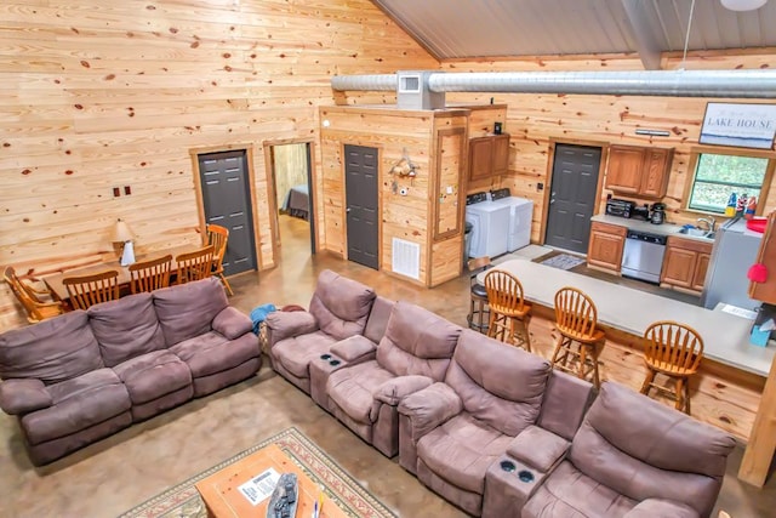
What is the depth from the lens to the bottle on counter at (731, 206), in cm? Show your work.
Opposite edges: (733, 192), (729, 217)
Real size across the line of sight ≈ 35.3 cm
Size in pixels = sqrt((733 - 729)^2 + (217 - 192)^2) = 25 px
Focal length ≈ 500 px
Distance = focal length * real size / size in pixels = 500 * 35.3 / 25 = 706.0 cm
